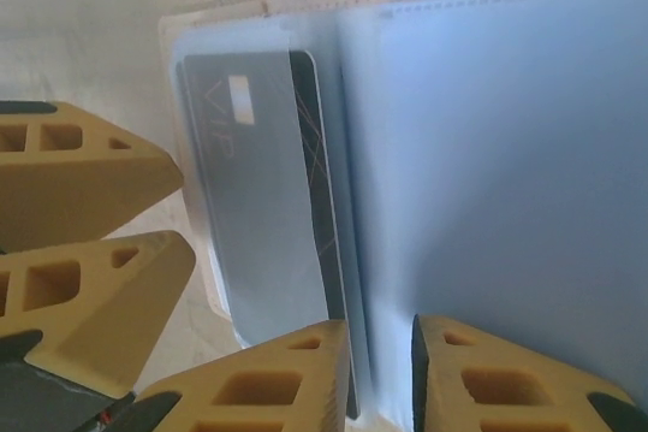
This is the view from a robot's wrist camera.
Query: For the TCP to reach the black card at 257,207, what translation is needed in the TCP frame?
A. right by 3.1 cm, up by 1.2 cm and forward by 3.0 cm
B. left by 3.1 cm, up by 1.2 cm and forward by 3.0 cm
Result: B. left by 3.1 cm, up by 1.2 cm and forward by 3.0 cm
